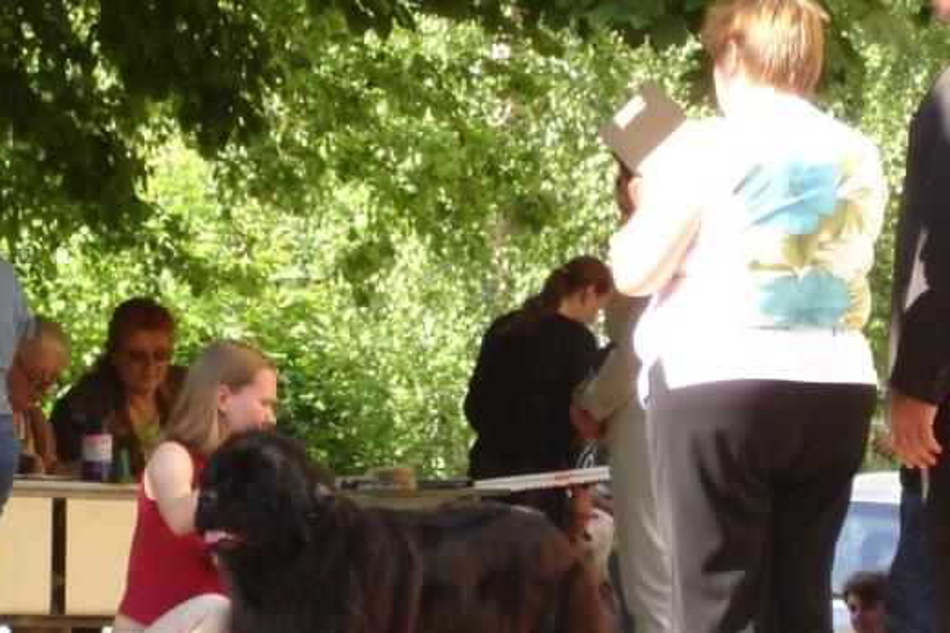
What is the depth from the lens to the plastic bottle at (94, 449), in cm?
1865.0
